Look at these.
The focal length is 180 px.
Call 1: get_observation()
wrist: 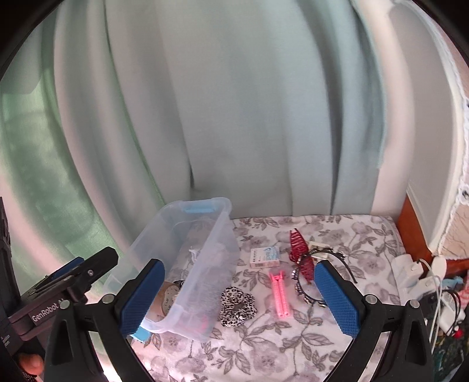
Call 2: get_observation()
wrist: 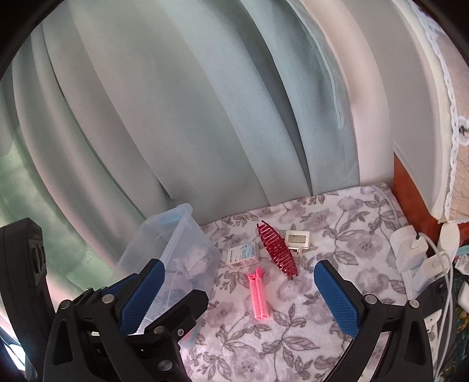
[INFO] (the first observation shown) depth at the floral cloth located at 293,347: 24 cm
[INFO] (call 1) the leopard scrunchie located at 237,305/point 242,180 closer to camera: The leopard scrunchie located at 237,305
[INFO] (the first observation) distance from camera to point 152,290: 8 cm
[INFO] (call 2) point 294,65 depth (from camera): 21 cm
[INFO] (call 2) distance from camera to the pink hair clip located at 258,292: 30 cm
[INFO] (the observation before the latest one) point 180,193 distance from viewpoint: 51 cm
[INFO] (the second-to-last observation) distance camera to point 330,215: 46 cm
